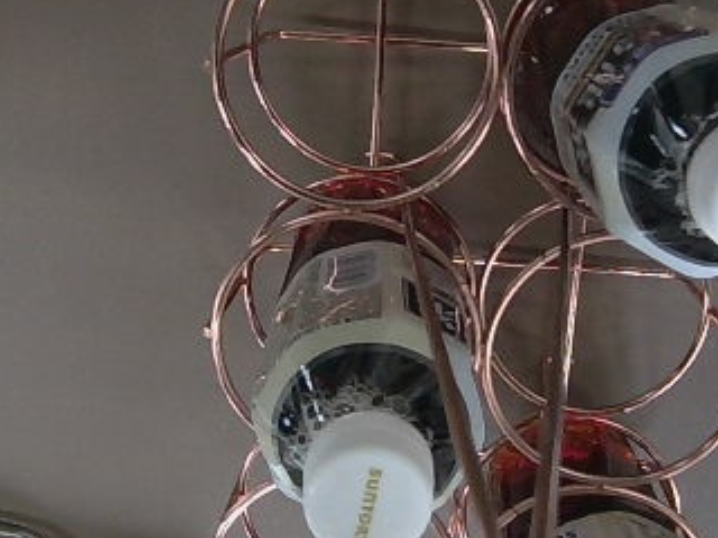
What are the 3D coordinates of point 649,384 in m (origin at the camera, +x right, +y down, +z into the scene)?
(0.127, 0.051, 0.452)

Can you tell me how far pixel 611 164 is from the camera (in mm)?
273

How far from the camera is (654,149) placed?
0.846ft

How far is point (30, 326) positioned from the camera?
0.492 meters

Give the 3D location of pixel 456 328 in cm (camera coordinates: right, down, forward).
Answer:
(3.2, 1.9, 33.8)

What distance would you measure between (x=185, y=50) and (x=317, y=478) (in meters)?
0.248

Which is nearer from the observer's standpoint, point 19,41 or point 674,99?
point 674,99

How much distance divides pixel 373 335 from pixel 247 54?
7.60 inches

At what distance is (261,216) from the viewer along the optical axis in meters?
0.457

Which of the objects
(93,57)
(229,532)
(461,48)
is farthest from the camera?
(229,532)

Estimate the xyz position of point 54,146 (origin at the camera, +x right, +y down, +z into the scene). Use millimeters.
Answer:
(-132, -53, 463)

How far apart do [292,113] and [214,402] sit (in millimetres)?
142

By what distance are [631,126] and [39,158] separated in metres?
0.291

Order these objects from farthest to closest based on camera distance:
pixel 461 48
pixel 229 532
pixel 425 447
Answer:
pixel 229 532
pixel 461 48
pixel 425 447

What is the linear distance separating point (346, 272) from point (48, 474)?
25.4cm

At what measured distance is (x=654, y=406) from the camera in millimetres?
455

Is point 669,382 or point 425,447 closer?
point 425,447

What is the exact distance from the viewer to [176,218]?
1.522ft

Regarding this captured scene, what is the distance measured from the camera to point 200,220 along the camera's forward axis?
0.463 meters

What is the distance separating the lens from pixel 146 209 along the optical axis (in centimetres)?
46.5

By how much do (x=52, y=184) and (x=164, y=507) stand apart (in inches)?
6.46

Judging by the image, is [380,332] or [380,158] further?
[380,158]

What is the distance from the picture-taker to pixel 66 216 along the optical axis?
18.59 inches
